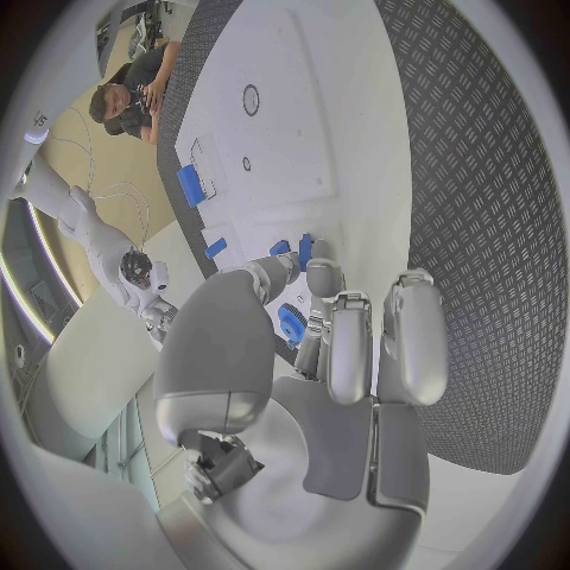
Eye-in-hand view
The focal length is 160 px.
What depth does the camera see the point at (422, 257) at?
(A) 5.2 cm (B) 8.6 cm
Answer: B
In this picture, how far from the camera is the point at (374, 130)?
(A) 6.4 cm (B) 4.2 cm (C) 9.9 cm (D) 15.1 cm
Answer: A
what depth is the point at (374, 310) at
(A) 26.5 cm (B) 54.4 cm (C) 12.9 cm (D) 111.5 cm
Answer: C
